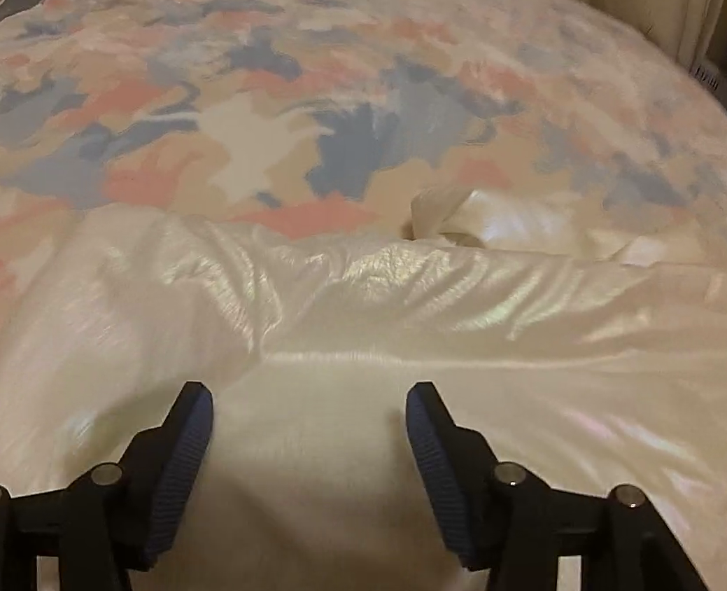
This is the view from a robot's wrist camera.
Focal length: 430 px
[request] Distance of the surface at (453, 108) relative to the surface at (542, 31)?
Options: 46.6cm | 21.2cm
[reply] 46.6cm
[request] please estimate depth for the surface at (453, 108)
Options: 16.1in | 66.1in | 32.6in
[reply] 16.1in
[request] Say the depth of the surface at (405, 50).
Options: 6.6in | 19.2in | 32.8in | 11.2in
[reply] 19.2in
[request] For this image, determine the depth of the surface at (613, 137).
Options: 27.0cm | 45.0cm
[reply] 45.0cm
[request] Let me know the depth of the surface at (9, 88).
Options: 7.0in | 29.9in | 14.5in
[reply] 14.5in
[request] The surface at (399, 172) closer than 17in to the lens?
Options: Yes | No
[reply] Yes
